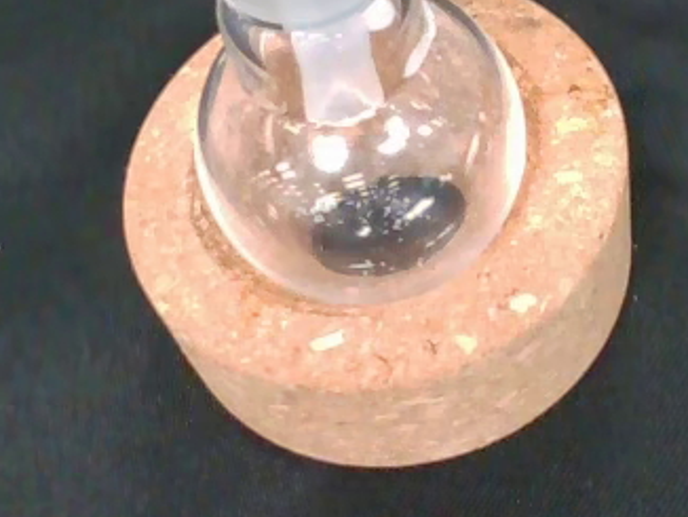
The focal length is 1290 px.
Input: The spot at pixel (570, 129) — depth?
Output: 191 millimetres
Input: What's the distance to the spot at pixel (15, 152) from the camera position?
Output: 251 millimetres
Input: depth from camera for the round-bottom flask @ (359, 138)
Output: 175 millimetres
